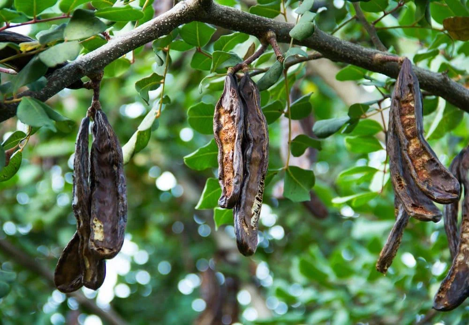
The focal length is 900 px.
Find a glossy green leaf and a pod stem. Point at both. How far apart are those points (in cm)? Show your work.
Glossy green leaf: pixel (298, 183), depth ≈ 87.3 cm
Pod stem: pixel (248, 59), depth ≈ 72.9 cm
Offset across the image ≈ 11.5 cm
Depth offset = 87.3 − 72.9 = 14.4 cm
Straight-line distance = √(offset across the image² + depth offset²) = √(11.5² + 14.4²) = 18.4 cm
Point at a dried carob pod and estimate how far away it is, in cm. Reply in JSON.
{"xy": [251, 168], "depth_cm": 69.1}
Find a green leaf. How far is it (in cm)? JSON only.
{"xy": [140, 135], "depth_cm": 81.3}
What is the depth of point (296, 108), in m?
0.88
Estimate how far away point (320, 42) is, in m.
0.77
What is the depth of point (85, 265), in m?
0.68
